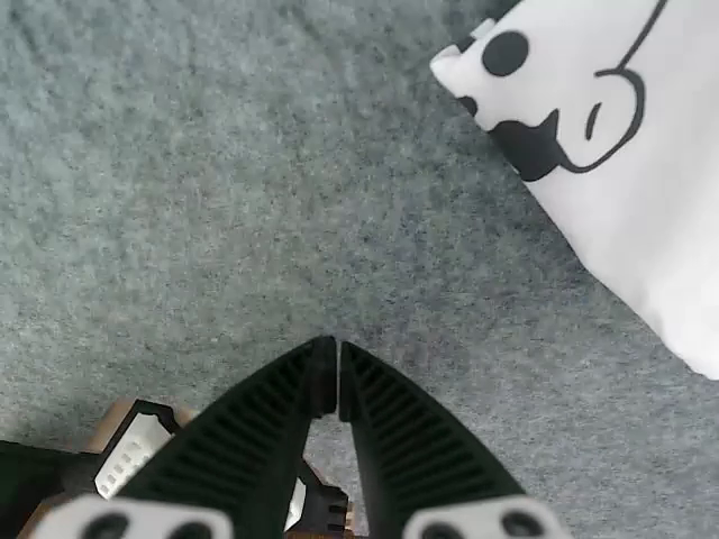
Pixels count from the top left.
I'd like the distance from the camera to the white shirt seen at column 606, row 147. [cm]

14.0 cm

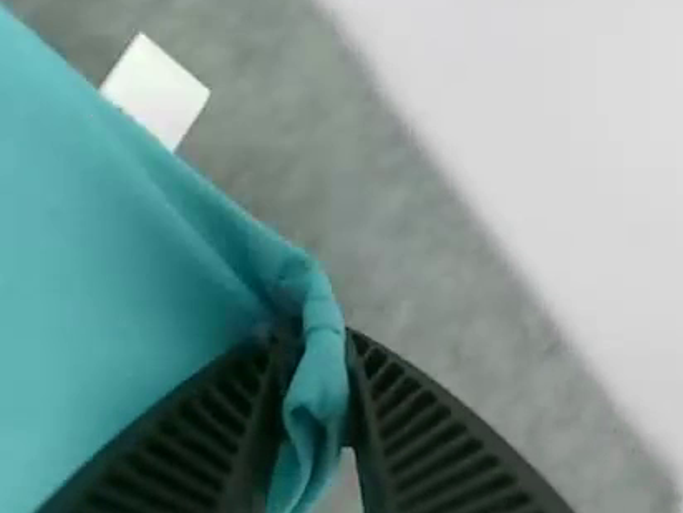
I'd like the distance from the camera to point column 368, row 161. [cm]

34.7 cm

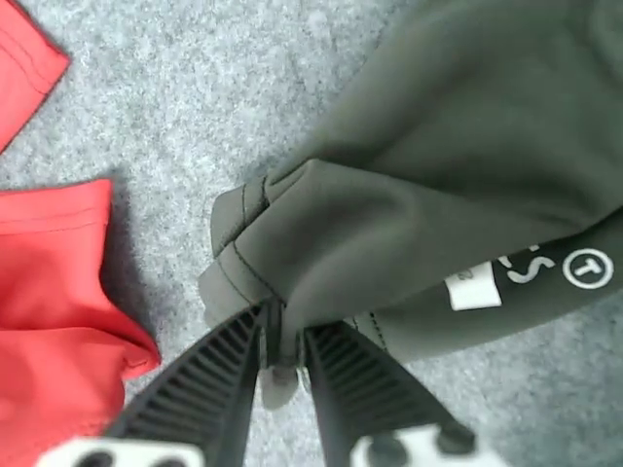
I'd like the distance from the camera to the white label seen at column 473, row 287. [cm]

13.6 cm

